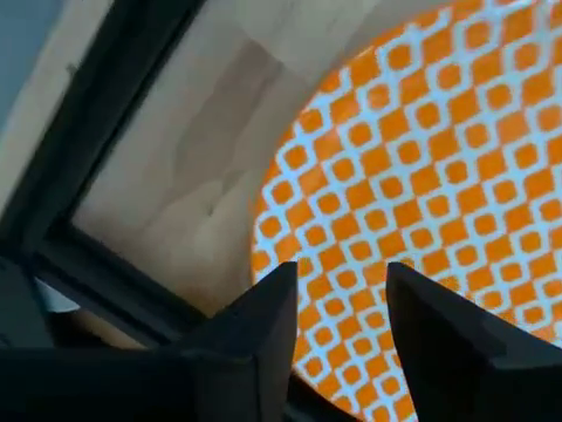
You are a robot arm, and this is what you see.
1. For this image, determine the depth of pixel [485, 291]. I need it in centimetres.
16.8cm.
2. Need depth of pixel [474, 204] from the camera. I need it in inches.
6.1in.
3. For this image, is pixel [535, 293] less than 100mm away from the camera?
No.
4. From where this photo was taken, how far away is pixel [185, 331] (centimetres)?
18.9cm.
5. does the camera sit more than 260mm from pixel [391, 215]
No.
